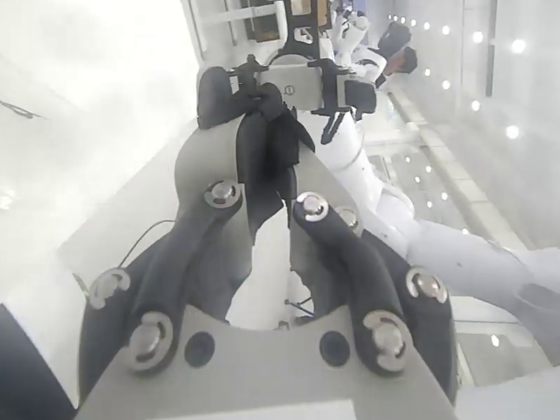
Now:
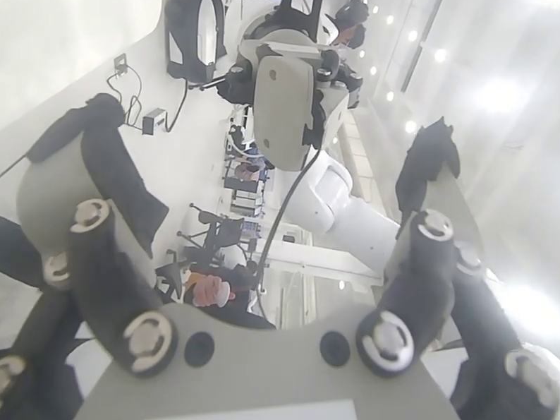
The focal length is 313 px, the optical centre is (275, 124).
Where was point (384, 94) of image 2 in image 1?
[468, 106]
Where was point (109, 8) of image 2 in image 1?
[161, 97]
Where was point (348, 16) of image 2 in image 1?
[391, 42]
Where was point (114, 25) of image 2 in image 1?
[168, 109]
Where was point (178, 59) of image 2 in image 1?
hidden
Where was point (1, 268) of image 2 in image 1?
hidden
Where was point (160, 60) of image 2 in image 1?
hidden
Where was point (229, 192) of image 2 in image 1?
hidden
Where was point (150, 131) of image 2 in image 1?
hidden
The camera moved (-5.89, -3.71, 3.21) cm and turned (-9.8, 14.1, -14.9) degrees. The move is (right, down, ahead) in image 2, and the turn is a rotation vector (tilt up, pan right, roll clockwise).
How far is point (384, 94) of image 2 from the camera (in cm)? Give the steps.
Match in image 1: (468, 106)
Lens distortion: small
Without the rotation = (468, 106) rotated by (9.8, -14.1, 14.9) degrees = (381, 93)
Disparity in x = 381 - 384 = -3 px, too small to triangulate
Estimated depth ≈ 663.2 cm
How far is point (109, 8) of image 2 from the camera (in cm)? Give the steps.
Match in image 1: (161, 97)
Lens distortion: small
Without the rotation = (161, 97) rotated by (9.8, -14.1, 14.9) degrees = (78, -11)
Disparity in x = 78 - 109 = -31 px
Pixels from centre = 78 - 275 = -197 px
Depth = (focal length * move right - pixels from centre * move ahead) / disparity = (313 * (-5.89) - (-197) * 3.21) / (-31) = (-1843.57 - (-632.37)) / (-31) = -1211.2 / (-31) = 39.1 cm
